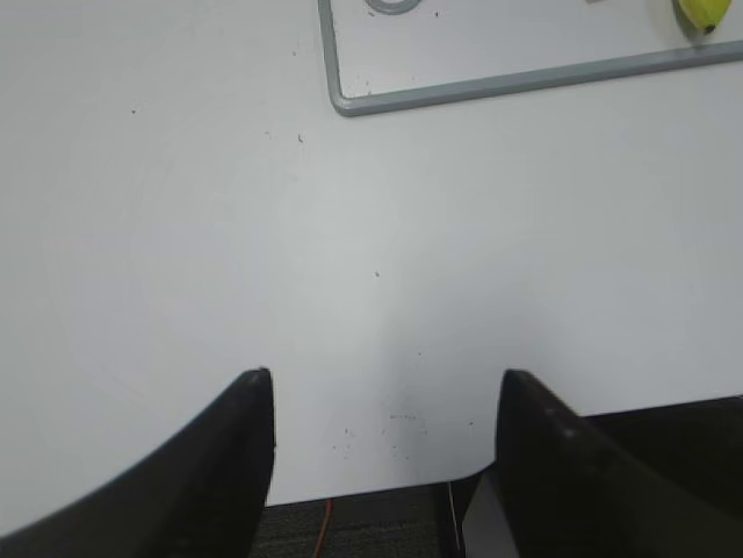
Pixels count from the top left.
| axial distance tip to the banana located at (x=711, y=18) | 233 millimeters |
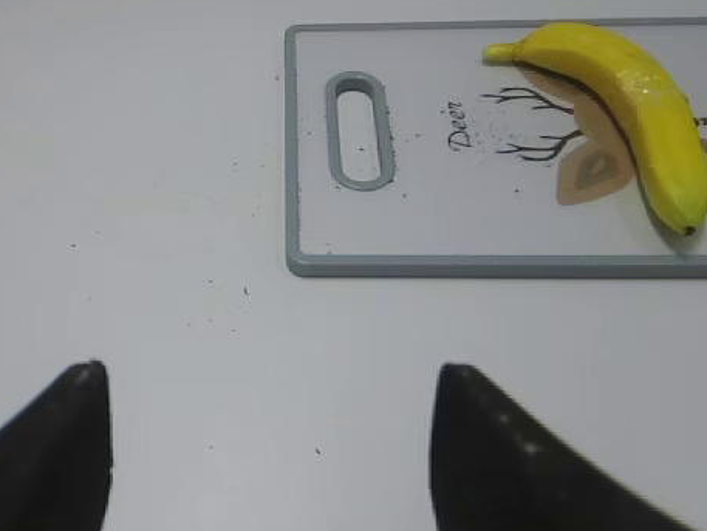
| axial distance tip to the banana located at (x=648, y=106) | 347 millimeters |
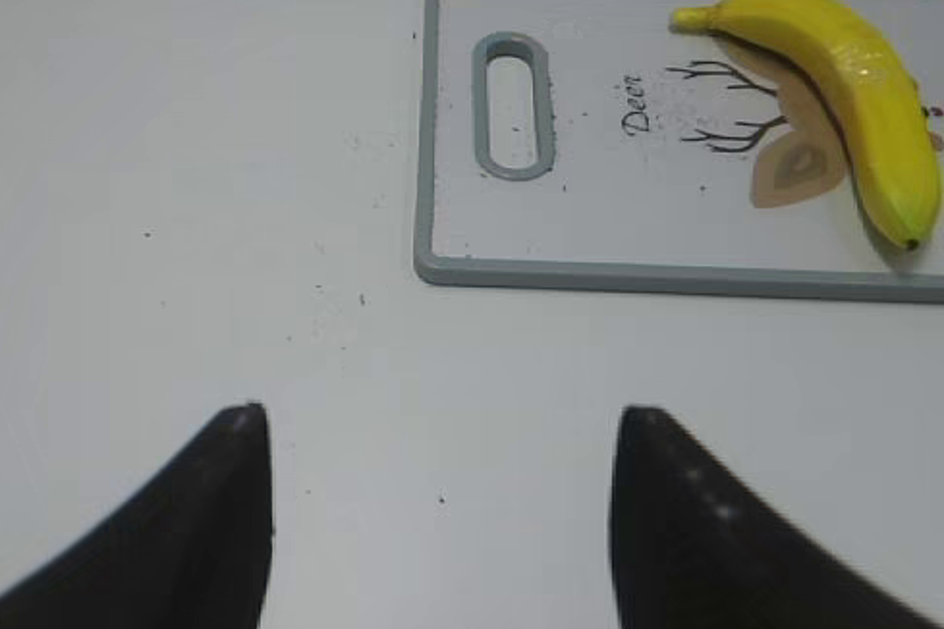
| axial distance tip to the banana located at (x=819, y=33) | 387 millimeters |
